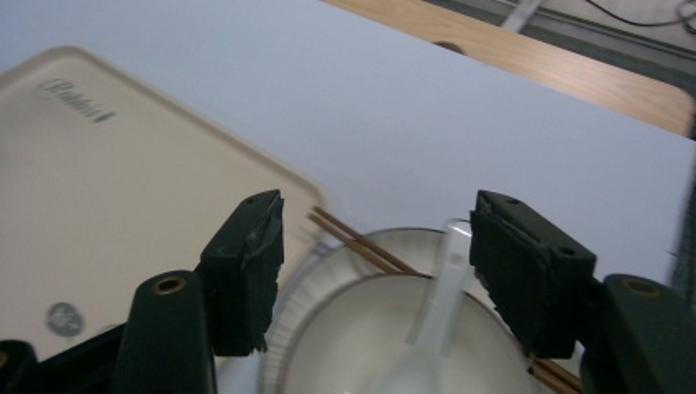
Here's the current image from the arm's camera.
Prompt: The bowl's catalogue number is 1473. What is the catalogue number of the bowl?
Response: It's 1473.

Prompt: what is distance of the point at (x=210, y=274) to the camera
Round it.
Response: Depth: 7 centimetres.

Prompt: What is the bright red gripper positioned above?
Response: The gripper is black, not red, and it is positioned above a pale bowl on a plate.

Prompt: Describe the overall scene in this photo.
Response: A black two-jawed gripper reaches over a table with a white surface and a wood-toned edge. Below it are a pale bowl on a plate, a spoon and a pair of brown chopsticks. A beige tray with rounded corners and some lettering lies to the left.

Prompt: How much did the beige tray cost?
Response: The photo doesn't show what the tray cost, so I can't tell.

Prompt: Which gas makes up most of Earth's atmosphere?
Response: Nitrogen.

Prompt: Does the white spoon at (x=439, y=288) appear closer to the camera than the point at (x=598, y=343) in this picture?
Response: no

